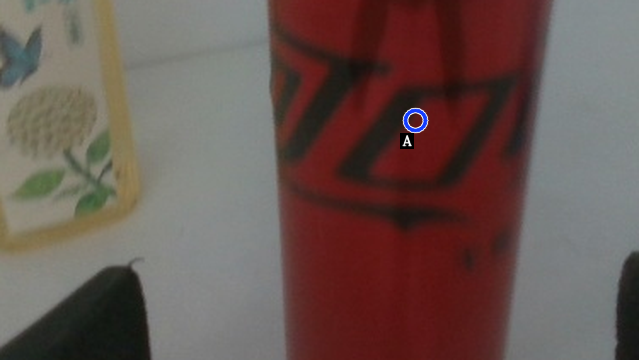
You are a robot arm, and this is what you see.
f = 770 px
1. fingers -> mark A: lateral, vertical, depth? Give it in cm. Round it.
1 cm right, 2 cm up and 4 cm forward.
